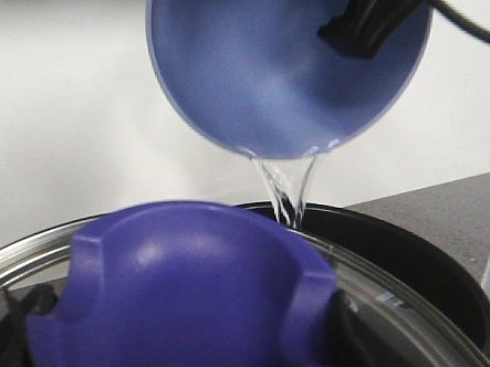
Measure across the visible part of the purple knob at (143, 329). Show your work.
Real size ≈ 5.6 cm
Endpoints: (27, 329), (323, 329)
Size in pixels = 323 - 27 = 296 px
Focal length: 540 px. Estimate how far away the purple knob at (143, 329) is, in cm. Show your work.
Distance from the camera = focal length · real size / size in pixels = 540 · 5.6 / 296 = 10.2 cm
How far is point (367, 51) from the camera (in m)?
0.246
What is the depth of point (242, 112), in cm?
30.9
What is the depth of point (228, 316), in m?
0.112
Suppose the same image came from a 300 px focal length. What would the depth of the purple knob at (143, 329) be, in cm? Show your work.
Distance from the camera = focal length · real size / size in pixels = 300 · 5.6 / 296 = 5.7 cm
